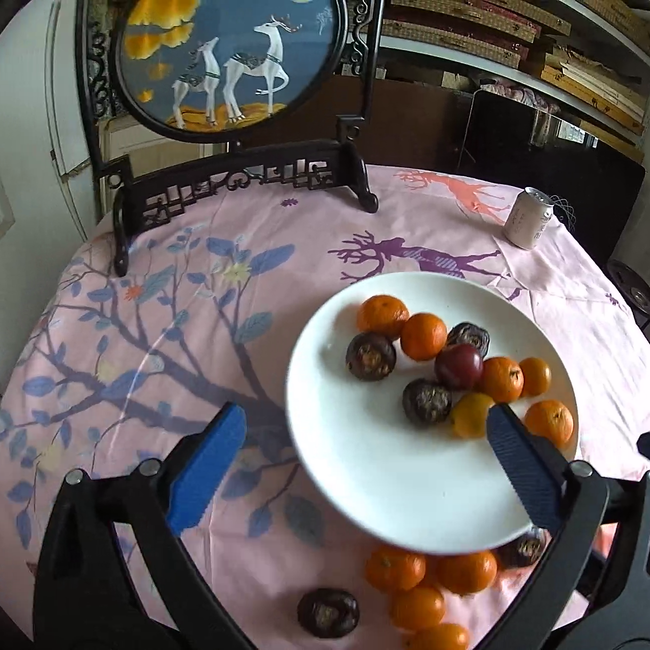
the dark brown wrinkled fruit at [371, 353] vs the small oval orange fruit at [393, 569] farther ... The dark brown wrinkled fruit
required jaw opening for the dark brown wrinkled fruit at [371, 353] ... 3.9 cm
